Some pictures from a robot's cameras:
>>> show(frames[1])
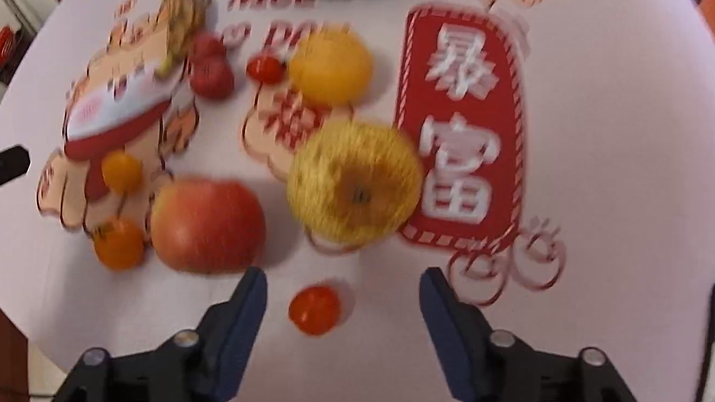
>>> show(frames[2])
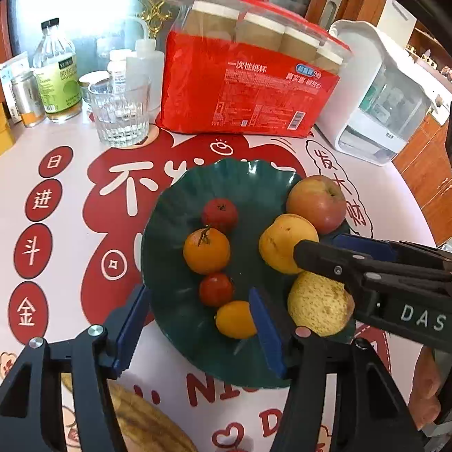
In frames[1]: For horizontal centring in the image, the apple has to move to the right.
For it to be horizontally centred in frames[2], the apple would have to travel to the left.
